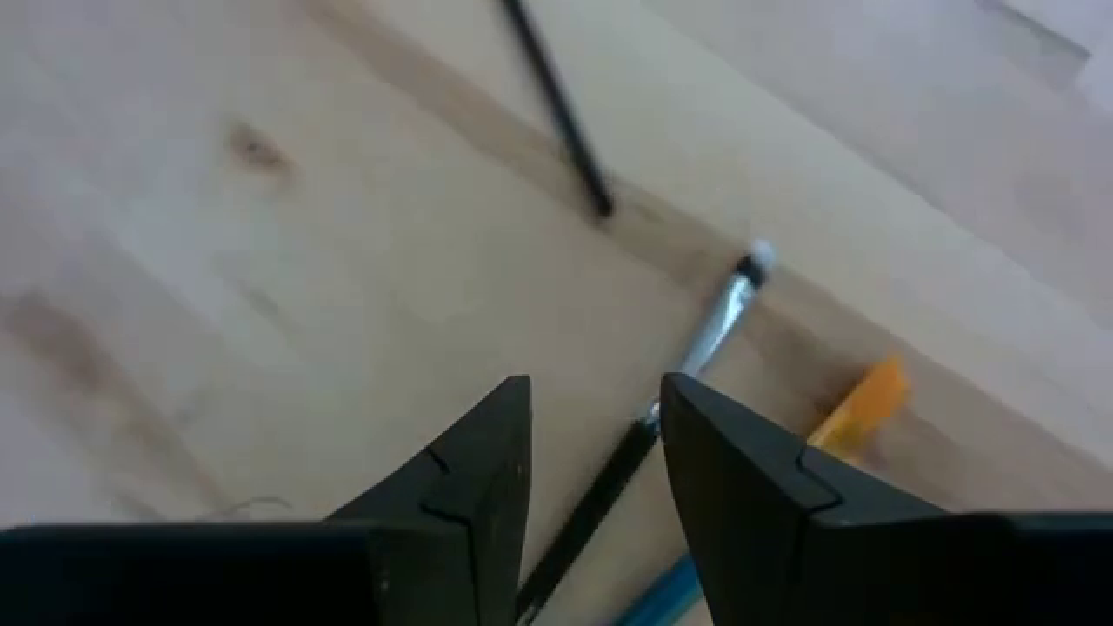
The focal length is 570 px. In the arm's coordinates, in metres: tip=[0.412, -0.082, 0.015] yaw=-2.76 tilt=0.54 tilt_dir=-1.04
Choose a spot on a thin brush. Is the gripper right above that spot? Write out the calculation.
Thin brush: at (630, 454)
Spot straight below the gripper: (609, 409)
Gap right in the picture ≈ 0.004 m
Gap up in the picture ≈ -0.010 m
Picture right, in the arm's axes = (cos(yaw), sin(yaw)) = (cos(-2.76), sin(-2.76)) = (-0.928, -0.372)
Picture up, in the arm's axes = (-sin(yaw), cos(yaw)) = (0.372, -0.928)
Move = gap right · picture right + gap up · picture up = 0.004 · (-0.928, -0.372) + (-0.010) · (0.372, -0.928) = (-0.007, 0.008) m
Target = tip + move = (0.412, -0.082) + (-0.007, 0.008) = (0.405, -0.074) m
Length of the move = √((-0.007)² + 0.008²) = 0.011 m
Lined up (within 0.02 m)? 0.011 < 0.02, so yes
